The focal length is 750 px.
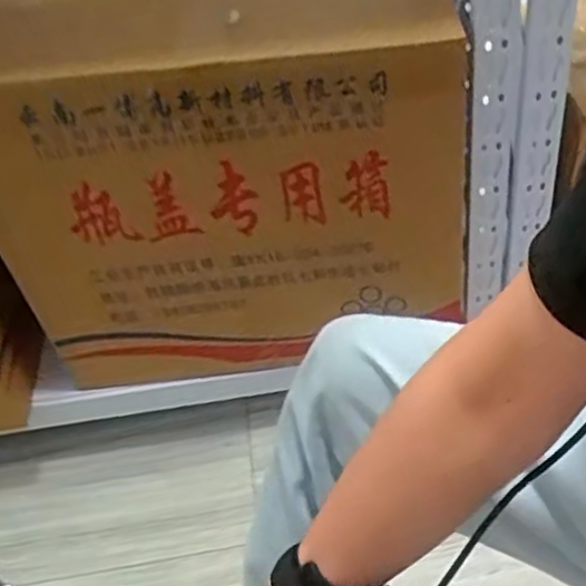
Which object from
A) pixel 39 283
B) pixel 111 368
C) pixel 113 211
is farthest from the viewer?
pixel 111 368

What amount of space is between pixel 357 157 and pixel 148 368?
462 millimetres

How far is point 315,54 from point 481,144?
22.8 centimetres

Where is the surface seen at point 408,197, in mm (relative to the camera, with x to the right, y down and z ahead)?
(150, -115, 989)

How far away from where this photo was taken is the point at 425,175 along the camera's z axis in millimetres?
972

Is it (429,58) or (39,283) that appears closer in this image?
(429,58)

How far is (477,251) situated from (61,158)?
20.14 inches

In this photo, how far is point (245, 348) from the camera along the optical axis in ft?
3.81

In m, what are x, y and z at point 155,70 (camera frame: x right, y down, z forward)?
(-0.134, -0.219, 0.885)

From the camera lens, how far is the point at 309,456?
62.0 centimetres

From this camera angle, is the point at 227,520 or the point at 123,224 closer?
the point at 123,224

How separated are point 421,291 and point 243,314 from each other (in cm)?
25.4

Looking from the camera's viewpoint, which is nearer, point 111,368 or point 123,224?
point 123,224

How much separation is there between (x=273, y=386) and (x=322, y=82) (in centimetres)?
51.4

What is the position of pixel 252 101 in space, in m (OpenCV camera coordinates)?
(-0.036, -0.193, 0.878)

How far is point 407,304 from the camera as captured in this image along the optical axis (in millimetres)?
1085

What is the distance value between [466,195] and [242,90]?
0.993ft

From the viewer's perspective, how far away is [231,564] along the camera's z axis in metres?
1.07

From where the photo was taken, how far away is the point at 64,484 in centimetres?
126.0

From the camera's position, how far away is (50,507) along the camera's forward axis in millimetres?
1234

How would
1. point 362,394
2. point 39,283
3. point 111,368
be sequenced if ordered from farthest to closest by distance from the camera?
point 111,368, point 39,283, point 362,394

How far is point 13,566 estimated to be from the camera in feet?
3.77

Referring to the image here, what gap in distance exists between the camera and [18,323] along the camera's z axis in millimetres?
1103
